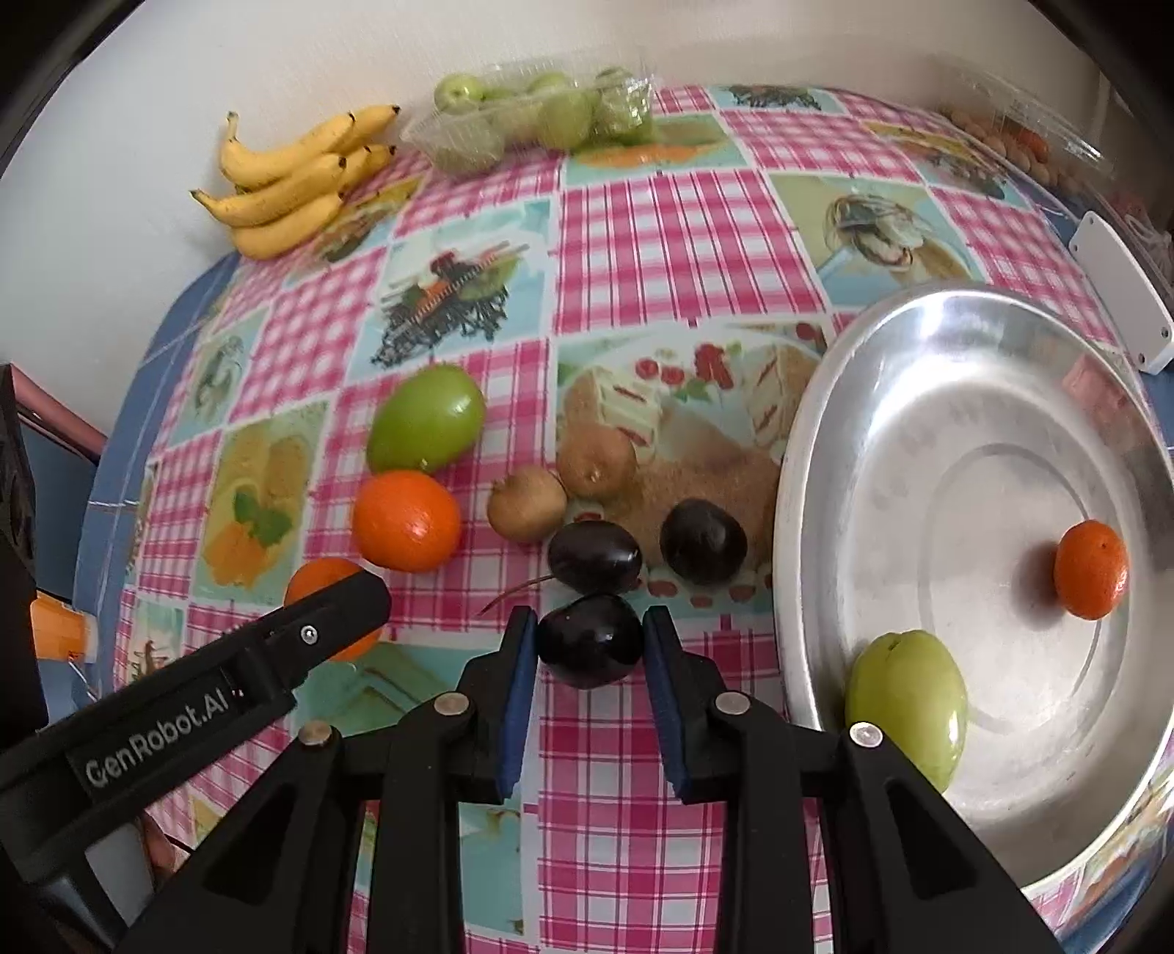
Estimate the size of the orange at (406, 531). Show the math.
Actual size ≈ 3.4 cm
Edge pixels: (406, 470), (406, 572)
Size in the image = 572 - 470 = 102 px
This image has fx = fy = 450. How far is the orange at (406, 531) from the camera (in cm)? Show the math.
Depth = focal length · actual size / size in the image = 450 · 3.4 / 102 = 15.0 cm
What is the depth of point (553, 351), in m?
0.187
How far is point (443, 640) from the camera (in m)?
0.156
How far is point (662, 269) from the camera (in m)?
0.191
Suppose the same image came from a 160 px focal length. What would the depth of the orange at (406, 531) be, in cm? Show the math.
Depth = focal length · actual size / size in the image = 160 · 3.4 / 102 = 5.3 cm
